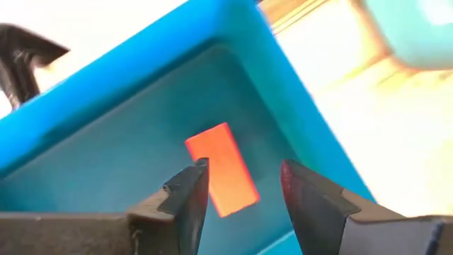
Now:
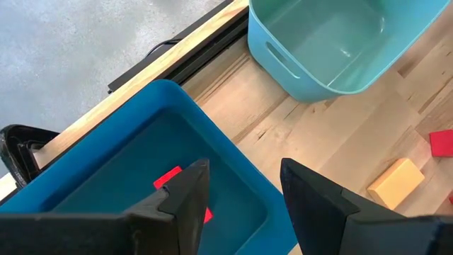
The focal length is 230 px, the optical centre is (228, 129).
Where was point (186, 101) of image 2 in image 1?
[257, 29]
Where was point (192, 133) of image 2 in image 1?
[245, 82]
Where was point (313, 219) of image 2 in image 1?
on the gripper
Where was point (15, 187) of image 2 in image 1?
[10, 108]
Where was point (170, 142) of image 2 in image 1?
[214, 89]
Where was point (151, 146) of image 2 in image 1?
[189, 90]
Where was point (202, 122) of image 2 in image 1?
[271, 67]
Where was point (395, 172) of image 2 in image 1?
out of view
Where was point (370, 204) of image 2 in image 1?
on the gripper
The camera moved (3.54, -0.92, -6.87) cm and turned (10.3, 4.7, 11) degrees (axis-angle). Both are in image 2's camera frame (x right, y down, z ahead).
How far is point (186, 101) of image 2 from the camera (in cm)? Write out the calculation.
In image 1: (257, 29)
Lens distortion: small
Without the rotation = (257, 29) rotated by (-10.3, -4.7, -11) degrees = (222, 73)
Disparity in x = 222 - 186 = 36 px
Pixels from centre = 222 - 228 = -6 px
Depth = (focal length · move right - pixels from centre · move ahead) / disparity = (230 · 3.54 - (-6) · (-6.87)) / 36 = (814.2 - 41.22) / 36 = 772.98 / 36 = 21.5 cm
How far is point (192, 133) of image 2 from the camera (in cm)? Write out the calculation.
In image 1: (245, 82)
Lens distortion: small
Without the rotation = (245, 82) rotated by (-10.3, -4.7, -11) degrees = (221, 123)
Disparity in x = 221 - 192 = 29 px
Pixels from centre = 221 - 228 = -7 px
Depth = (focal length · move right - pixels from centre · move ahead) / disparity = (230 · 3.54 - (-7) · (-6.87)) / 29 = (814.2 - 48.09) / 29 = 766.11 / 29 = 26.4 cm
